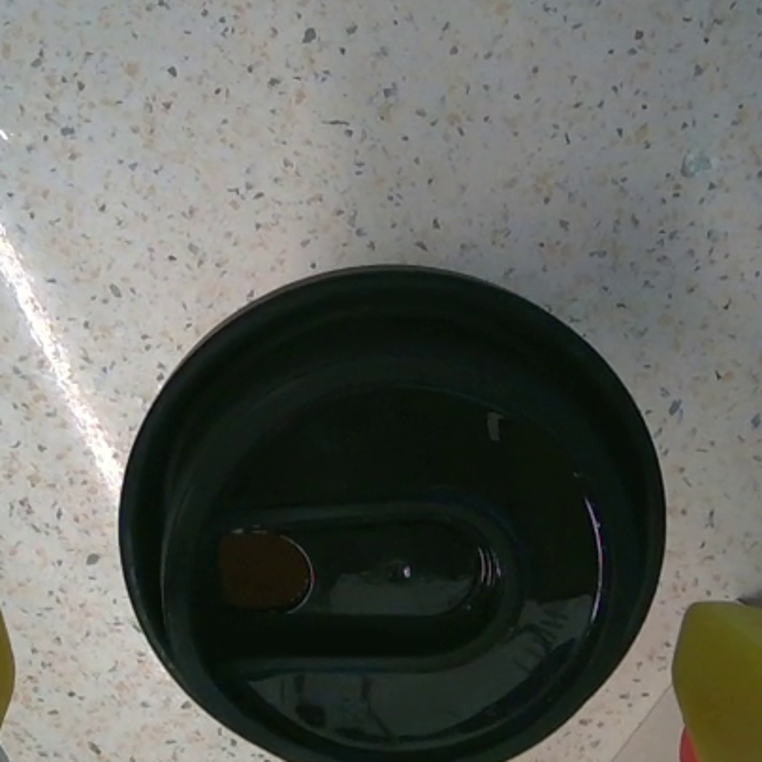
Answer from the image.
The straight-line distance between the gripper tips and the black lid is 1 inch.
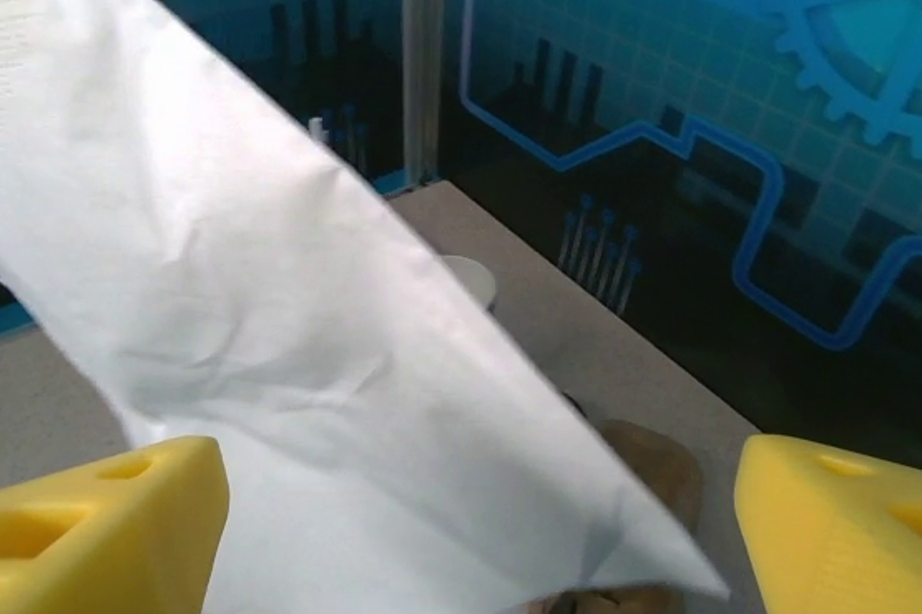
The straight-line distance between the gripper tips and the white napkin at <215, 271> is 3 inches.
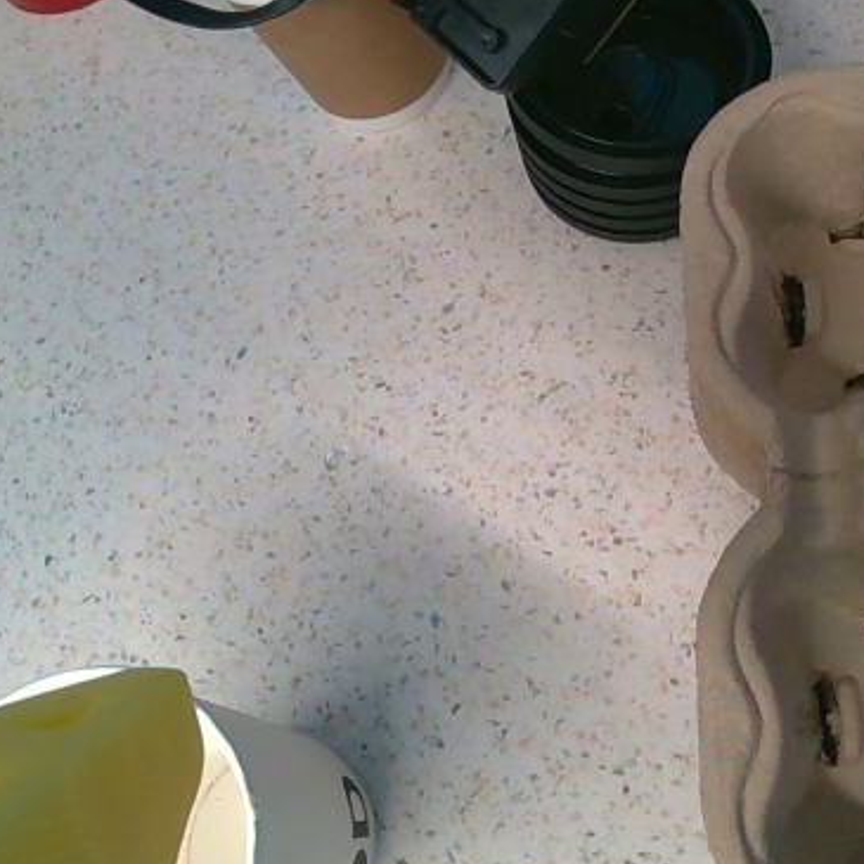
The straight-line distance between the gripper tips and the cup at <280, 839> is 6 inches.
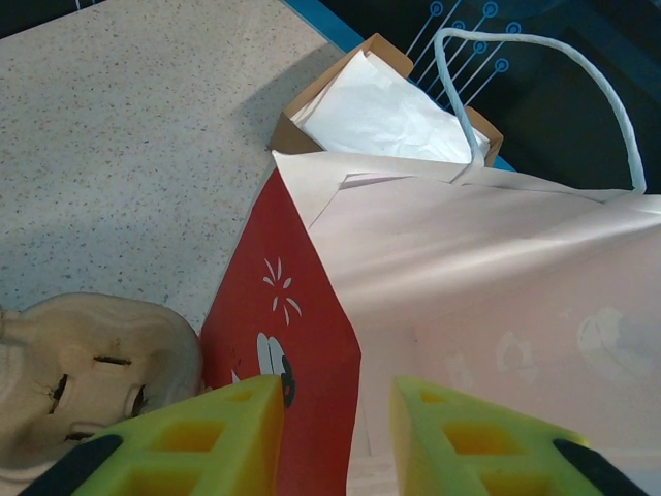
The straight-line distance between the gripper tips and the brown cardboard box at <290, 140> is 13 inches.
